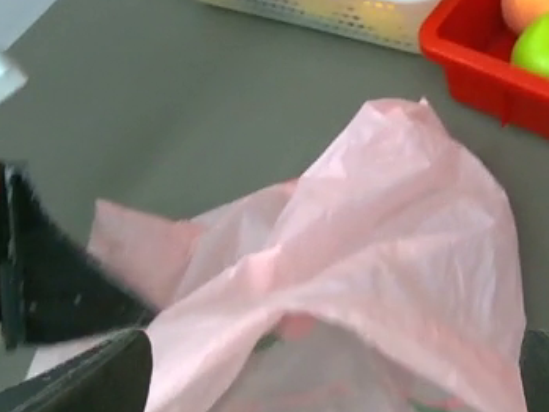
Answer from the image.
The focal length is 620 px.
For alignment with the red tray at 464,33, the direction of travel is right.
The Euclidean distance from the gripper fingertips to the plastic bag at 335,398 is 0.29 metres.
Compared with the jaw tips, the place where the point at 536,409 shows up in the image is lower.
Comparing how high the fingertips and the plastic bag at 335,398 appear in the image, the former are higher.
